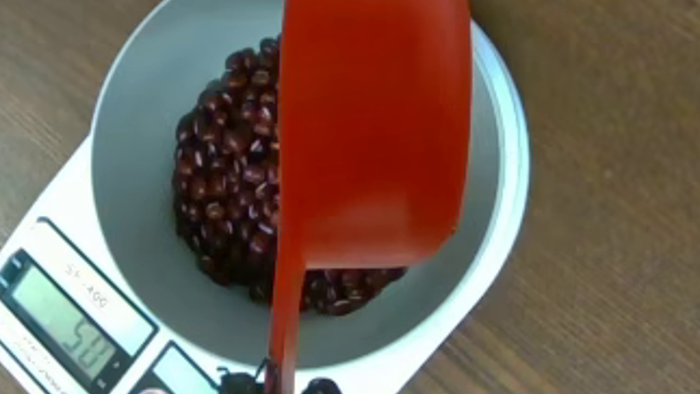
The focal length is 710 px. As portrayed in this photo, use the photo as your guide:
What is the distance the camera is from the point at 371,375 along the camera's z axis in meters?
0.252

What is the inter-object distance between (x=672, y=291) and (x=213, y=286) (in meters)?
0.164

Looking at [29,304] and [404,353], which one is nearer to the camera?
[404,353]

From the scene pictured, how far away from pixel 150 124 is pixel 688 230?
0.194 meters

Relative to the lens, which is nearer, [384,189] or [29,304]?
[384,189]

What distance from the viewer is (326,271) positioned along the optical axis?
234 mm

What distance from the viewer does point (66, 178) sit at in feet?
0.894

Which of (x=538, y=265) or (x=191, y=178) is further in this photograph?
(x=538, y=265)

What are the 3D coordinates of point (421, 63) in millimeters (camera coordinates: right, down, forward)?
(9, -16, 85)

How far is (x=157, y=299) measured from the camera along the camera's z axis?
0.205 m

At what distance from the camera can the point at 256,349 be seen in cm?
20.3

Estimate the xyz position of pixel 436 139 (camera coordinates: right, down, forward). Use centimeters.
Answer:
(1.0, -0.7, 8.6)

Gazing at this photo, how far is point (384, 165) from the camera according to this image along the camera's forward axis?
0.279ft

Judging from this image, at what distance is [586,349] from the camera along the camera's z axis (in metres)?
0.267

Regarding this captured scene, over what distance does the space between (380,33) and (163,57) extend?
14.8 centimetres

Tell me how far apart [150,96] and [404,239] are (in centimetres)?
15.3

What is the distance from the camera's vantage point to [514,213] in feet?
0.810

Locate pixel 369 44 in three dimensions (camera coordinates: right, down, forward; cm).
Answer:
(0.2, -1.9, 8.5)

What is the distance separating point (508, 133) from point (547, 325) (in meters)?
0.080

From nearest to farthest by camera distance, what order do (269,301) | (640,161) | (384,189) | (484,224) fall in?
(384,189) → (484,224) → (269,301) → (640,161)

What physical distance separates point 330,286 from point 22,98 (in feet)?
0.567

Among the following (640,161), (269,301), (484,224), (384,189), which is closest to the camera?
(384,189)

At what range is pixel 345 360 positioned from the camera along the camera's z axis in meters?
0.194
